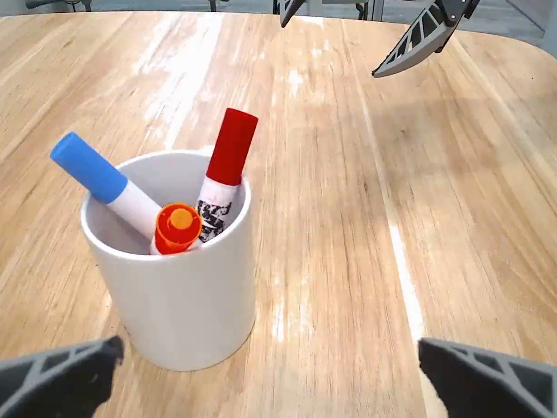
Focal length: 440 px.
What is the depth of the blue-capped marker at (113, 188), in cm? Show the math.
Actual span: about 5.7 cm
Endpoints: (59, 142), (156, 226)
Span in the image = sqrt((156 - 59)^2 + (226 - 142)^2) = 128 px
Depth = focal length * actual span / span in the image = 440 * 5.7 / 128 = 19.6 cm
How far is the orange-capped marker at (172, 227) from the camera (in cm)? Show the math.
Actual span: about 2.0 cm
Endpoints: (156, 226), (200, 231)
Span in the image = sqrt((200 - 156)^2 + (231 - 226)^2) = 44 px
Depth = focal length * actual span / span in the image = 440 * 2.0 / 44 = 20.0 cm
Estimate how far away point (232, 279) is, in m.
0.219
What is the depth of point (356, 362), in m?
0.255
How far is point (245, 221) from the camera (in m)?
0.212
